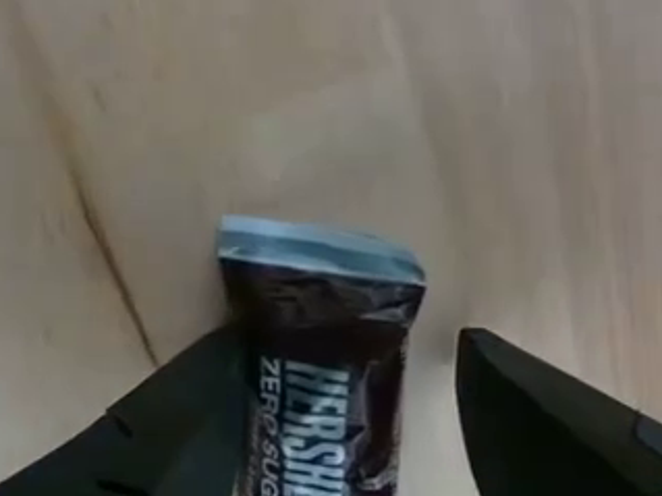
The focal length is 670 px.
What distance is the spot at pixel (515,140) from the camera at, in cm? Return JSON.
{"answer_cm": 10.0}
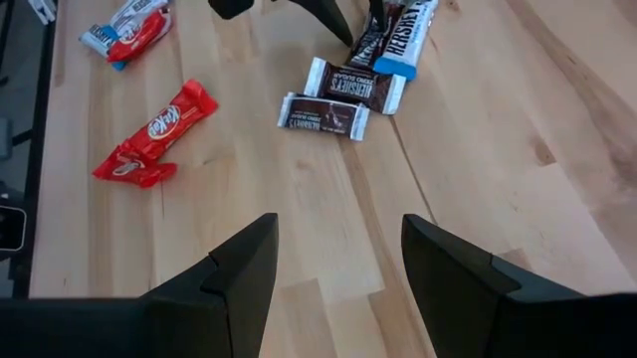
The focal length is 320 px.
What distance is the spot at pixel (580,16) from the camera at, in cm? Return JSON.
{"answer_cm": 23.3}
